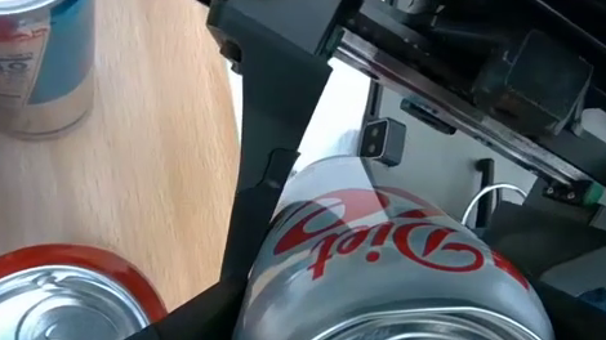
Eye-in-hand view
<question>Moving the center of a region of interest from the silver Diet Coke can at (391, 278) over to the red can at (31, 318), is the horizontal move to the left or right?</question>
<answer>left</answer>
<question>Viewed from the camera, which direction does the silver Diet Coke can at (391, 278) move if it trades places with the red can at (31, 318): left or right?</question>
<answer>left</answer>
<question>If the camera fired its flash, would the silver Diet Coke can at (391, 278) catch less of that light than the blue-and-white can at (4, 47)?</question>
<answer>no</answer>
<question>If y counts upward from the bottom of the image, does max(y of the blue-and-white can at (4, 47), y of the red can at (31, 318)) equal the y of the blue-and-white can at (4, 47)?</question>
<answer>yes</answer>
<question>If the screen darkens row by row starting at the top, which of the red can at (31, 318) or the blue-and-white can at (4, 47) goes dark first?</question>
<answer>the blue-and-white can</answer>
